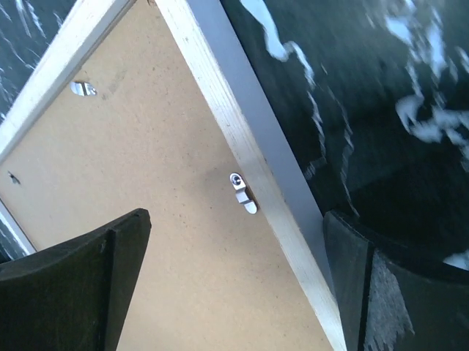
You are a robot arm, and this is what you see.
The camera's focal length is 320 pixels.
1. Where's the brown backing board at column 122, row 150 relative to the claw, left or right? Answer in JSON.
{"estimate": "left"}
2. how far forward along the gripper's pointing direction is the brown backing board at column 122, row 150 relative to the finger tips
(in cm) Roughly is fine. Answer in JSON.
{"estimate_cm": 7}
